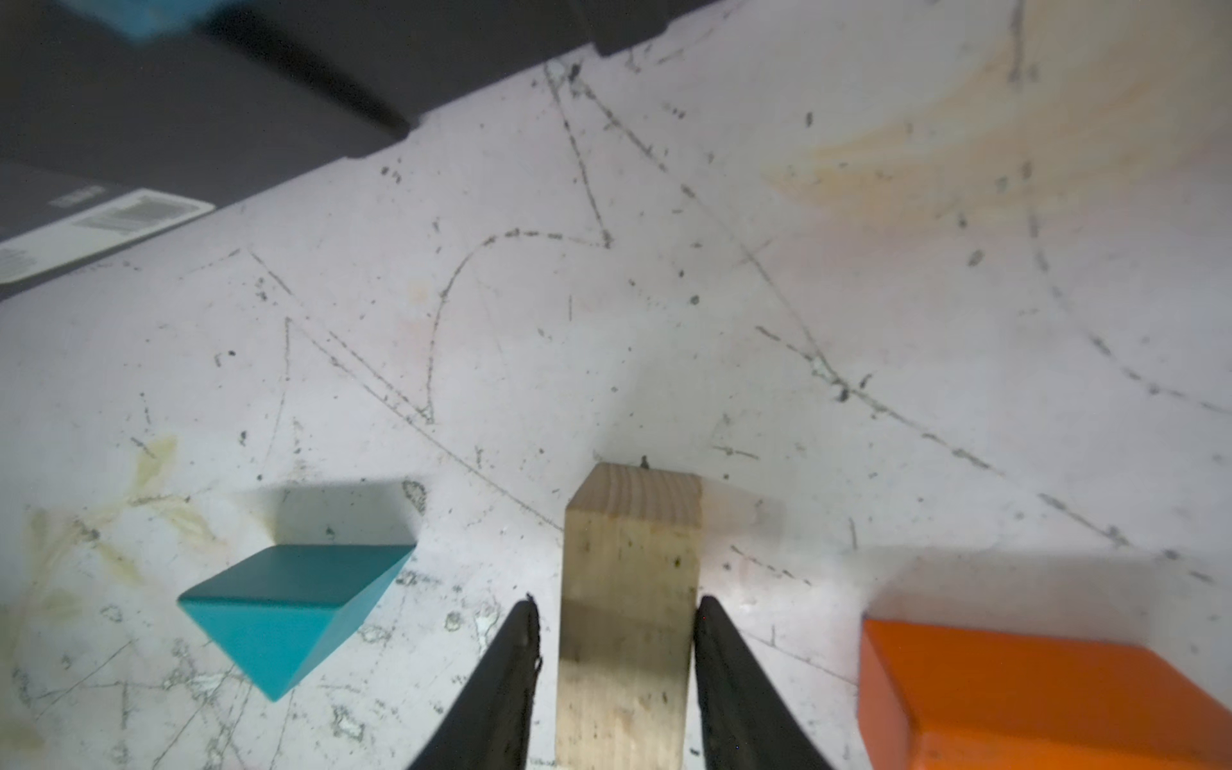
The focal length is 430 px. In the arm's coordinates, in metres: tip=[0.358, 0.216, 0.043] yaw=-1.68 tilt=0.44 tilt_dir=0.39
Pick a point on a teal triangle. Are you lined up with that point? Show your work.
Teal triangle: at (294, 606)
Going straight down, the gripper lands at: (612, 625)
Gap right in the picture ≈ -0.084 m
Gap up in the picture ≈ -0.006 m, ignoring height (the point only appears above the landing spot because of the viewpoint)
Picture right, in the arm's axes = (cos(yaw), sin(yaw)) = (cos(-1.68), sin(-1.68)) = (-0.109, -0.994)
Picture up, in the arm's axes = (-sin(yaw), cos(yaw)) = (0.994, -0.109)
Move = gap right × picture right + gap up × picture up = -0.084 × (-0.109, -0.994) + (-0.006) × (0.994, -0.109) = (0.003, 0.084) m
New position = tip + move = (0.358, 0.216) + (0.003, 0.084) = (0.361, 0.300) m
Distance to move = √(0.003² + 0.084²) = 0.084 m
Lined up (within 0.02 m)? 0.084 ≥ 0.02, so no
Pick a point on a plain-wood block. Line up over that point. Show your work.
Plain-wood block: at (631, 600)
Going straight down, the gripper lands at: (612, 625)
Gap right in the picture ≈ 0.004 m
Gap up in the picture ≈ 0.008 m
Picture right, in the arm's axes = (cos(yaw), sin(yaw)) = (cos(-1.68), sin(-1.68)) = (-0.109, -0.994)
Picture up, in the arm's axes = (-sin(yaw), cos(yaw)) = (0.994, -0.109)
Move = gap right × picture right + gap up × picture up = 0.004 × (-0.109, -0.994) + 0.008 × (0.994, -0.109) = (0.008, -0.005) m
New position = tip + move = (0.358, 0.216) + (0.008, -0.005) = (0.366, 0.211) m
Distance to move = √(0.008² + (-0.005)²) = 0.009 m
Lined up before moving (within 0.02 m)? 0.009 < 0.02, so yes
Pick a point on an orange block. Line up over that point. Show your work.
Orange block: at (1039, 692)
Going straight down, the gripper lands at: (612, 625)
Gap right in the picture ≈ 0.086 m
Gap up in the picture ≈ -0.009 m
Picture right, in the arm's axes = (cos(yaw), sin(yaw)) = (cos(-1.68), sin(-1.68)) = (-0.109, -0.994)
Picture up, in the arm's axes = (-sin(yaw), cos(yaw)) = (0.994, -0.109)
Move = gap right × picture right + gap up × picture up = 0.086 × (-0.109, -0.994) + (-0.009) × (0.994, -0.109) = (-0.018, -0.085) m
New position = tip + move = (0.358, 0.216) + (-0.018, -0.085) = (0.340, 0.131) m
Distance to move = √((-0.018)² + (-0.085)²) = 0.087 m
Lined up before moving (within 0.02 m)? 0.087 ≥ 0.02, so no
